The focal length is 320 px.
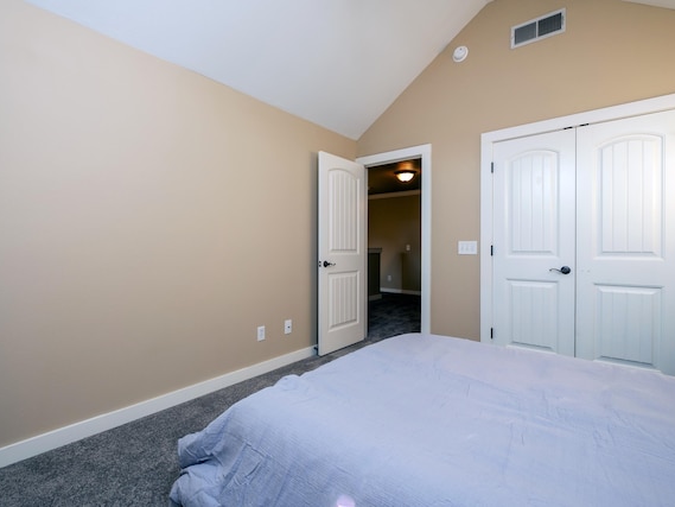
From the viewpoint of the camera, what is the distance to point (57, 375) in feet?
5.68

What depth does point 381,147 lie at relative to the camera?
359 cm

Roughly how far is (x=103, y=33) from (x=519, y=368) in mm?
2842

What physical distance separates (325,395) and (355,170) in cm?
286

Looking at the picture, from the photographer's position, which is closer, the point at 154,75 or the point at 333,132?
the point at 154,75

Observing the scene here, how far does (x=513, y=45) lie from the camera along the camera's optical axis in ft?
9.32

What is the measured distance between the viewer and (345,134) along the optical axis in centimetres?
364

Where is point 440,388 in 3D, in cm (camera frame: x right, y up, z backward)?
(37, -49, -118)

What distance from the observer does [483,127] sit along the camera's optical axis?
9.74 feet

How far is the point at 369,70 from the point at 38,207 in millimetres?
2758

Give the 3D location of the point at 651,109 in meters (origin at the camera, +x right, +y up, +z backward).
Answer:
(2.19, 1.00, -2.33)

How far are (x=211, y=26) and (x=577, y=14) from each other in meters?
2.76

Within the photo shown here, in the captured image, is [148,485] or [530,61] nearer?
[148,485]

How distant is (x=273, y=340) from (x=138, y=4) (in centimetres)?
254

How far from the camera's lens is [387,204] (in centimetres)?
792

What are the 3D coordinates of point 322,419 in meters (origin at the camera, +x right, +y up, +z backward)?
(-0.05, -0.48, -0.94)

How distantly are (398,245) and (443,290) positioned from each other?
465cm

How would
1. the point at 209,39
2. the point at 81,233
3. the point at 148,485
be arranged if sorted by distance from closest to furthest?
the point at 148,485
the point at 81,233
the point at 209,39

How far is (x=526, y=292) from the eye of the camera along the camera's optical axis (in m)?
2.81

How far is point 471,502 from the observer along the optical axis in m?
0.65

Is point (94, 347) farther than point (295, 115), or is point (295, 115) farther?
point (295, 115)

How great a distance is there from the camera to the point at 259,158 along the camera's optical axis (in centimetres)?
276

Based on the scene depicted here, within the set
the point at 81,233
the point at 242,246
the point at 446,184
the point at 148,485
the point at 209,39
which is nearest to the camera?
the point at 148,485
